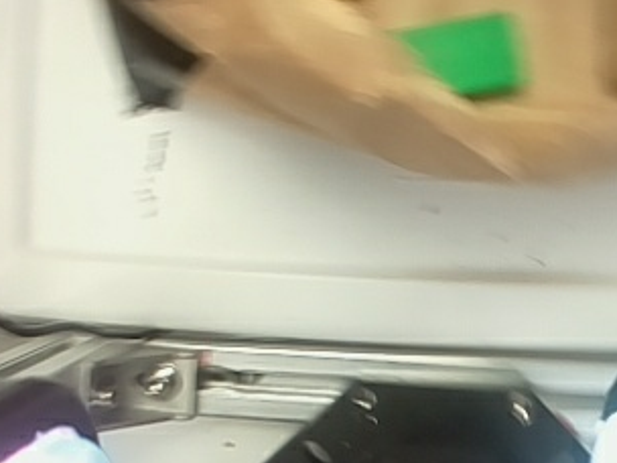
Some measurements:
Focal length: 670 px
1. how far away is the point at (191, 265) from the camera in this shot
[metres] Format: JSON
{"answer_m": 0.280}
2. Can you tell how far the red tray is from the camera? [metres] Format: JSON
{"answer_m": null}
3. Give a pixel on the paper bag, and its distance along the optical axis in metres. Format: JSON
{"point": [321, 82], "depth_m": 0.151}
